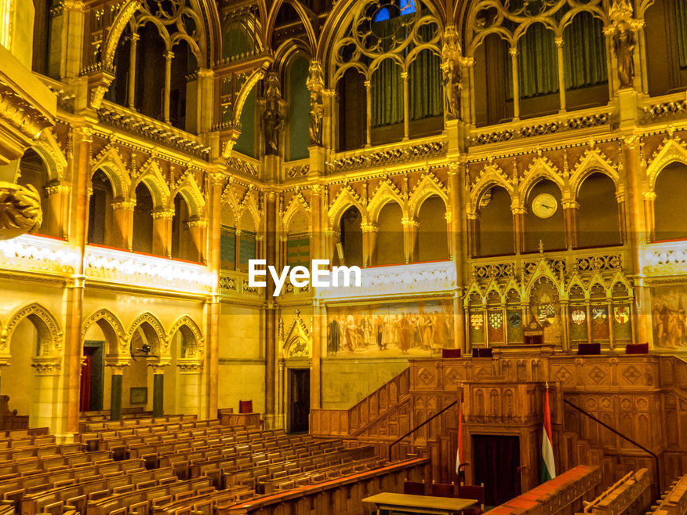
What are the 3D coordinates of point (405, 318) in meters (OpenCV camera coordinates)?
(1.76, 1.72, 19.88)

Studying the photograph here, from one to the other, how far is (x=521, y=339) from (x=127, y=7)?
12.4m

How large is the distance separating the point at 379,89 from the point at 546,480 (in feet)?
44.9

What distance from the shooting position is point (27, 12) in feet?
12.2

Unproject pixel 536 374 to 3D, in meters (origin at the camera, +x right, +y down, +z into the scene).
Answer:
(3.96, 2.40, 14.41)

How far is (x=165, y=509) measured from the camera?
26.8 feet

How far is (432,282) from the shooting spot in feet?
63.8

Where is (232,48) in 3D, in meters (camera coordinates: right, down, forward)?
(-3.26, -6.15, 21.27)

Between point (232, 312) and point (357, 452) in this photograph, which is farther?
point (232, 312)

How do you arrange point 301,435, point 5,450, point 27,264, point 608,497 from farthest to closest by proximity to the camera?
point 301,435 > point 27,264 > point 5,450 > point 608,497

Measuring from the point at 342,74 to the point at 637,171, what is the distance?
9.55 m

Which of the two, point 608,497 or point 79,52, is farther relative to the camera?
point 79,52

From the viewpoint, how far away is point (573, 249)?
18067 millimetres

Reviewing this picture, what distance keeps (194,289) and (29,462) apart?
8456 mm

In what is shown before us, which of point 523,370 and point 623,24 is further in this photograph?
point 623,24

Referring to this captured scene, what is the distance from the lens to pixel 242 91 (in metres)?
20.2

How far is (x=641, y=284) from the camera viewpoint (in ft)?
55.2

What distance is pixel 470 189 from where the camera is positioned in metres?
19.6

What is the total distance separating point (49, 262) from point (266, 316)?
7423 millimetres

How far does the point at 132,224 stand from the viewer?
1920 cm

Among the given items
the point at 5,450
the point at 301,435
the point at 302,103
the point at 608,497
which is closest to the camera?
the point at 608,497

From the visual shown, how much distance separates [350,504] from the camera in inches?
439

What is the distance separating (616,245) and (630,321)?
197 cm
